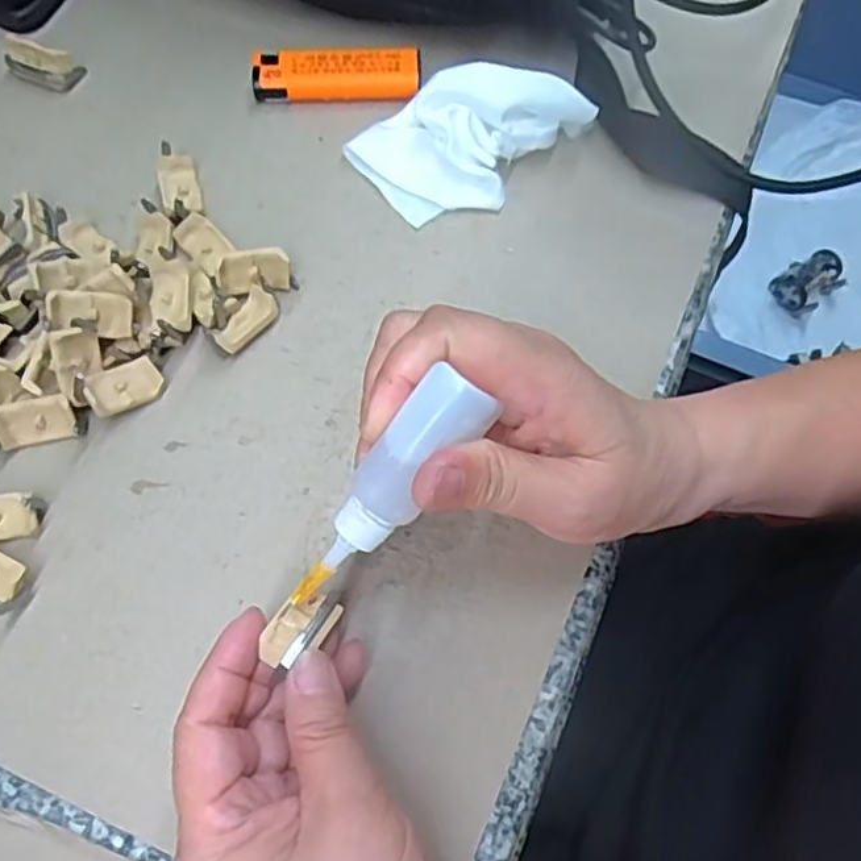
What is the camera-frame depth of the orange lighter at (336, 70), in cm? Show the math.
Opposite edges: (251, 77), (421, 74)
Actual size across the line of sight ~ 8.3 cm
Size in pixels = sqrt((421 - 251)**2 + (77 - 74)**2) = 170 px
Focal length ~ 770 px
Depth = focal length * actual size / size in pixels = 770 * 8.3 / 170 = 37.6 cm
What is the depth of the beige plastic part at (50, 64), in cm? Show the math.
Opposite edges: (4, 51), (85, 77)
Actual size across the line of sight ~ 4.1 cm
Size in pixels = sqrt((85 - 4)**2 + (77 - 51)**2) = 85 px
Depth = focal length * actual size / size in pixels = 770 * 4.1 / 85 = 37.1 cm
